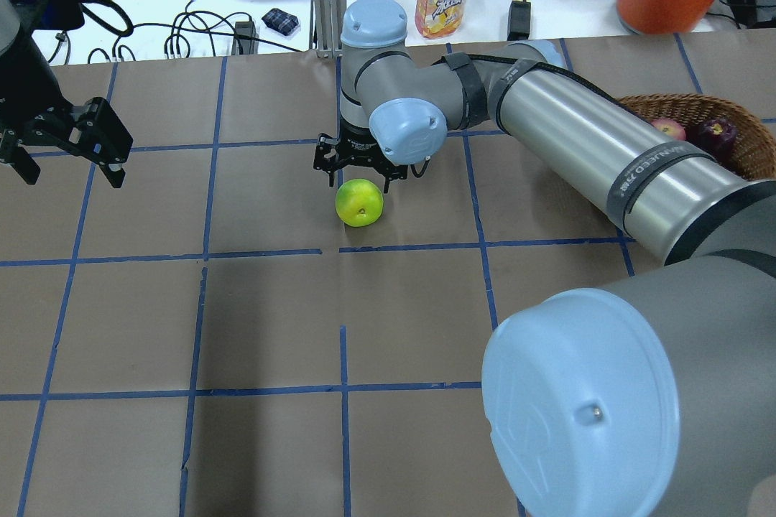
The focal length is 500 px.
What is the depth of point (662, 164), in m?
0.36
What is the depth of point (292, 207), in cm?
92.5
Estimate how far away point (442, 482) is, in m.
0.72
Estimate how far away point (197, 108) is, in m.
1.04
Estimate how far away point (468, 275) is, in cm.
85.5
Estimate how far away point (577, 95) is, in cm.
45.4
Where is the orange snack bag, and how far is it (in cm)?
(434, 19), 114.2 cm
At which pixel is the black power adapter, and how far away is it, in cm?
(519, 11), 117.7 cm
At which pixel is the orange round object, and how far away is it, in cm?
(652, 16), 109.7 cm
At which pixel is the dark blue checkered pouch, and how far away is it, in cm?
(282, 23), 120.7 cm
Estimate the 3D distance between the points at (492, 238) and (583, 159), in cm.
46.1
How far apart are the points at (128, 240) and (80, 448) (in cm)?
35.4
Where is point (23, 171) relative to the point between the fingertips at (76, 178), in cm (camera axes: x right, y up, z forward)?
-4.4, 0.3, -1.9
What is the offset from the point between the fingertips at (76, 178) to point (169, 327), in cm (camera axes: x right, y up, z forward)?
-0.4, -20.0, 31.7
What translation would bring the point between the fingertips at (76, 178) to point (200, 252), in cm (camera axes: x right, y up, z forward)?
3.0, -7.3, 37.8
